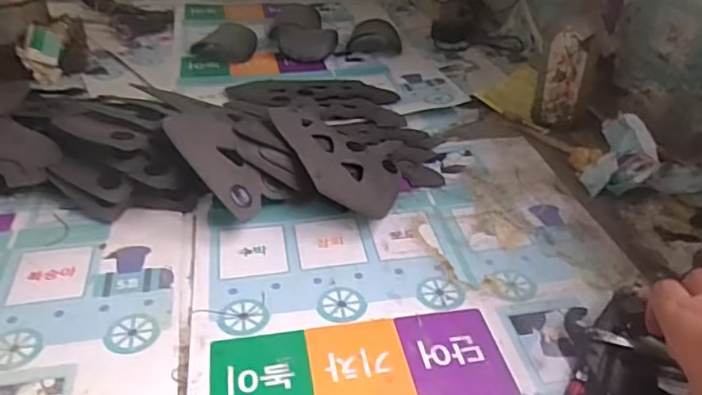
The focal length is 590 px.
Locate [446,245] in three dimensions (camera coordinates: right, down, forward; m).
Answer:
(0.090, 0.045, 0.555)

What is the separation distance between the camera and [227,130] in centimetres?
60.5

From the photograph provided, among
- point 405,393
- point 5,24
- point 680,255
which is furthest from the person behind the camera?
point 5,24

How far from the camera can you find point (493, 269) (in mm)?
532

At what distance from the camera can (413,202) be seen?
0.611 m

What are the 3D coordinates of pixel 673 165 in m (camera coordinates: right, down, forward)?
(0.346, -0.035, 0.636)

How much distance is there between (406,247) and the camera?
55.1 centimetres

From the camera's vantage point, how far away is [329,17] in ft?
3.646

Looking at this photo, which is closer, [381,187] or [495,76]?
[381,187]

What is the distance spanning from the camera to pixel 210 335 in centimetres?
45.9

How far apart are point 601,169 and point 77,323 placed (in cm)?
52.4

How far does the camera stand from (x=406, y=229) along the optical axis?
0.574 m

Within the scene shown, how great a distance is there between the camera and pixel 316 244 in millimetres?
552

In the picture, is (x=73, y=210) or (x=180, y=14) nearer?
(x=73, y=210)

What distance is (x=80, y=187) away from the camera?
1.875 feet

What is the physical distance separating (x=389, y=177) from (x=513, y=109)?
272 millimetres

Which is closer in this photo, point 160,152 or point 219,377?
point 219,377

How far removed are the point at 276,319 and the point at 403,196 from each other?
21.1 cm

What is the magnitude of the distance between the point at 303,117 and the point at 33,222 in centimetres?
29.2

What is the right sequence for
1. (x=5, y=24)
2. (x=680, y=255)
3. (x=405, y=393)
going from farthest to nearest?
(x=5, y=24) → (x=680, y=255) → (x=405, y=393)

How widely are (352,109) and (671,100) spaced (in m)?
0.385

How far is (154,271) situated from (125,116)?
0.166m

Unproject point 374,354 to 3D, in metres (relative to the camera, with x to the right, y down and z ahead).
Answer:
(0.018, 0.119, 0.445)
